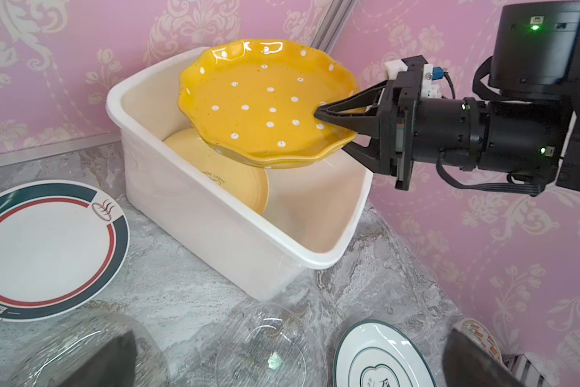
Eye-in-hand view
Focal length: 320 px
The yellow dotted plate at (256, 86) and the white blue-rimmed plate at (36, 251) differ in distance from the gripper's fingertips, and the farther object is the white blue-rimmed plate.
To reach the white blue-rimmed plate at (36, 251), the white plastic bin at (260, 249) would have to move horizontally in the image, toward the left.
Sliding the yellow dotted plate at (256, 86) over to the white plastic bin at (260, 249) would move it in the image in this vertical direction: down.
